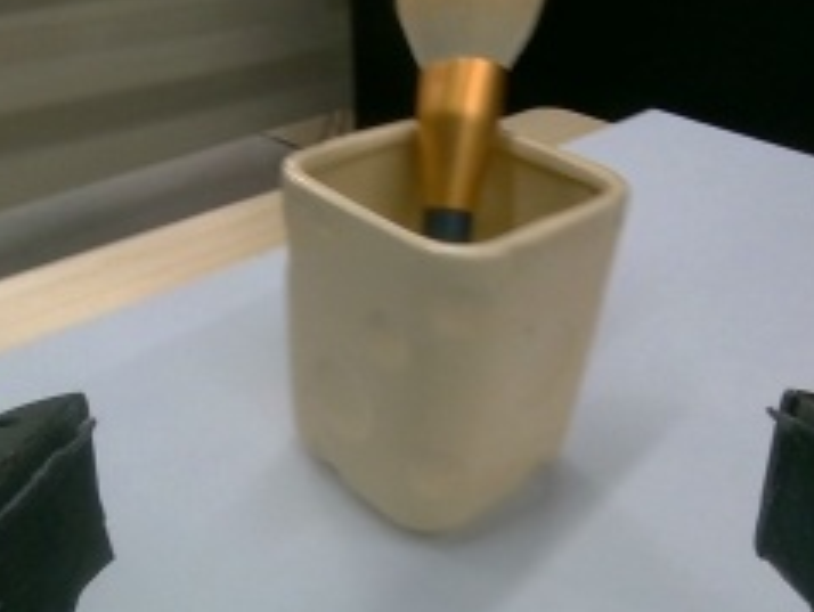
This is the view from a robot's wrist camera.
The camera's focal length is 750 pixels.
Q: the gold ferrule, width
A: Around 23 millimetres
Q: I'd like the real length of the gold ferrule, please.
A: Around 45 millimetres
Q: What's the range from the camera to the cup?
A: Around 192 millimetres
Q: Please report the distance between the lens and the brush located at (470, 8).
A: Around 222 millimetres
